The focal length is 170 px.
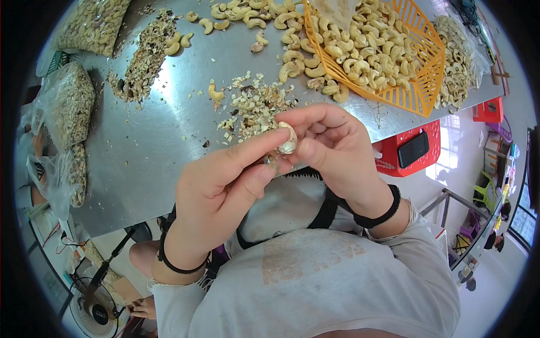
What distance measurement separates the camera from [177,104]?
198 millimetres

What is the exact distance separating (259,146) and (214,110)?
13.4cm

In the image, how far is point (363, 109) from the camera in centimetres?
21.4

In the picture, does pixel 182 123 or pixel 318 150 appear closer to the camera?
pixel 318 150

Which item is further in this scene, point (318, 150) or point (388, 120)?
point (388, 120)

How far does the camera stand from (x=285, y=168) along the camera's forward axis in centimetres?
14.2

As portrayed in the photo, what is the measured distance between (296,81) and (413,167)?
562 mm

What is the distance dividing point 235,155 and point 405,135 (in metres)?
0.577

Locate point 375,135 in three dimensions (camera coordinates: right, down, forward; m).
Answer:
(0.146, -0.052, 0.226)

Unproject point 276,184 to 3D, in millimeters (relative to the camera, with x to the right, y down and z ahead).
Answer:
(-2, 29, 339)

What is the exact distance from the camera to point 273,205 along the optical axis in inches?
11.42

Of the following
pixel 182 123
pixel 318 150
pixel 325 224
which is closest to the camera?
pixel 318 150

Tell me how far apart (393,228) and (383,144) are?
404 mm

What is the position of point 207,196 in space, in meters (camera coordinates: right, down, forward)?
(-0.046, 0.018, 0.106)

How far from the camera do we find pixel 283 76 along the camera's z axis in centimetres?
18.9

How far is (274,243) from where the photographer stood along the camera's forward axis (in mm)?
218

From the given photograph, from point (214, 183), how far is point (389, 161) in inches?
23.33

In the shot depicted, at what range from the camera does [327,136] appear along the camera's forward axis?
0.493 ft

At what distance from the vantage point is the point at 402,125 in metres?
0.223

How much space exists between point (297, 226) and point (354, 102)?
0.202 m

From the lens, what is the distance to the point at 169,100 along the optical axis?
0.639 feet

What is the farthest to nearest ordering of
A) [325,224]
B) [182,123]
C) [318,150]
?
[325,224] > [182,123] > [318,150]
